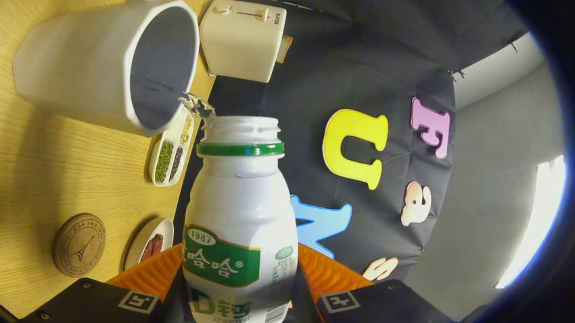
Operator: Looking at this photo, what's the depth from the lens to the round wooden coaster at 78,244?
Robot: 132 mm
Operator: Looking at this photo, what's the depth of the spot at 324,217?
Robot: 791 mm
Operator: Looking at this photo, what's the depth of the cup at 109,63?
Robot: 46 mm
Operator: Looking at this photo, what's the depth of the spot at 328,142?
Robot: 785 mm
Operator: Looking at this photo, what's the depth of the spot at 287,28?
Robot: 727 mm
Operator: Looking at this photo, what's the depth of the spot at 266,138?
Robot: 93 mm
